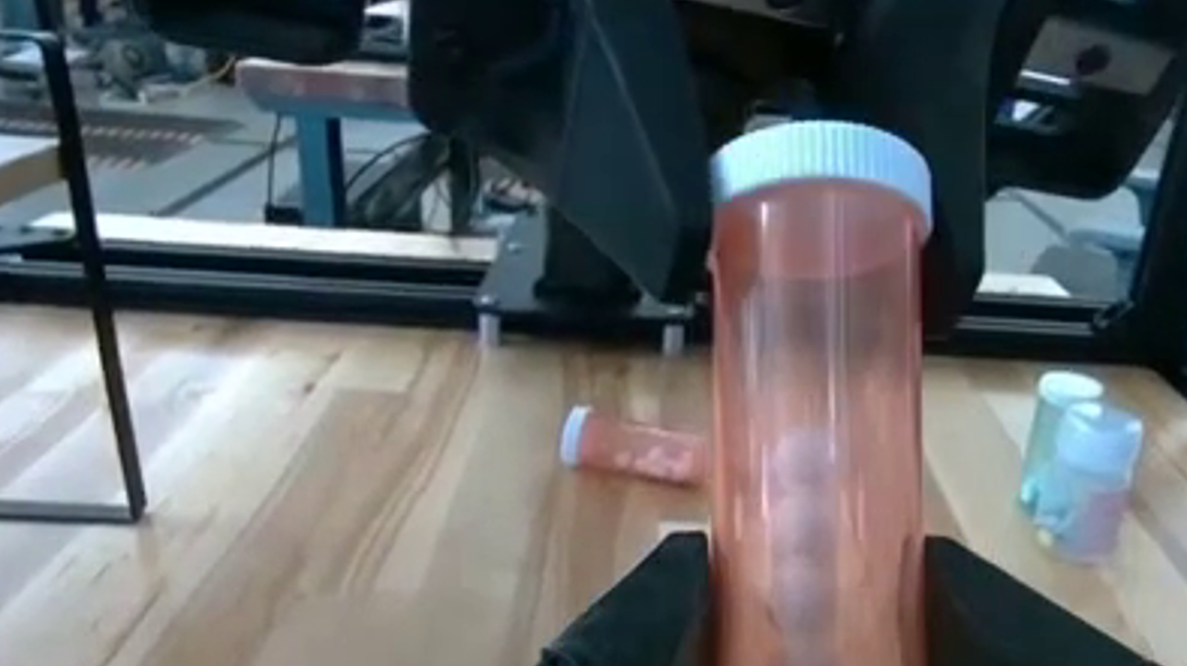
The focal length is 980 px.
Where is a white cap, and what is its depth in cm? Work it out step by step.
Position in the image: (1098, 438)
Endpoints: (1057, 427), (1139, 447)
Size in pixels = sqrt((1139 - 1057)**2 + (447 - 427)**2) = 84 px
True size ~ 3.2 cm
Distance = focal length * true size / size in pixels = 980 * 3.2 / 84 = 37.3 cm
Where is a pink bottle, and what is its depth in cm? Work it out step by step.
Position in the image: (823, 185)
Endpoints: (715, 433), (920, 433)
Size in pixels = 920 - 715 = 205 px
True size ~ 2.1 cm
Distance = focal length * true size / size in pixels = 980 * 2.1 / 205 = 10.0 cm
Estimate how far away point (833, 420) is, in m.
0.099
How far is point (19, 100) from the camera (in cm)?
399.3
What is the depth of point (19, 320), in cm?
52.9
